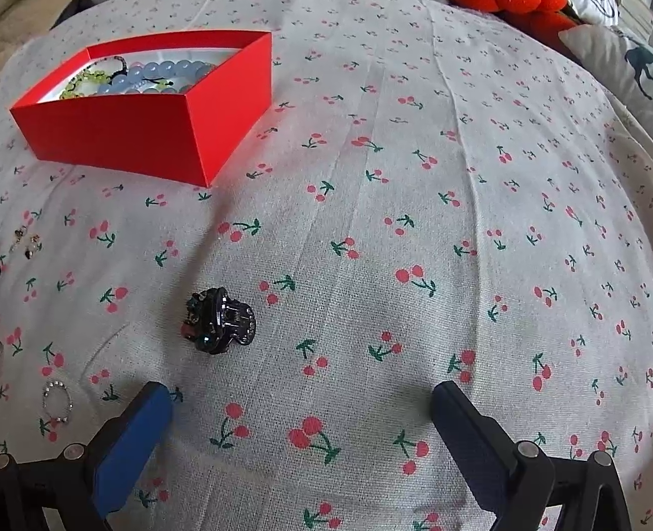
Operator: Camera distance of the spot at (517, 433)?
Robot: 9.7 centimeters.
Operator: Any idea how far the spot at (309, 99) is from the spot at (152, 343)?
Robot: 18.1 centimeters.
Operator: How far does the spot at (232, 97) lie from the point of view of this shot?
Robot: 14.0 centimeters.
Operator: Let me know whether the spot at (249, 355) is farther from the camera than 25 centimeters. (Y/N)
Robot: N.
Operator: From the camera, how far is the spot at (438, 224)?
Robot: 14.4 centimeters.
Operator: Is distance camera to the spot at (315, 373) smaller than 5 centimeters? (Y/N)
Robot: N.
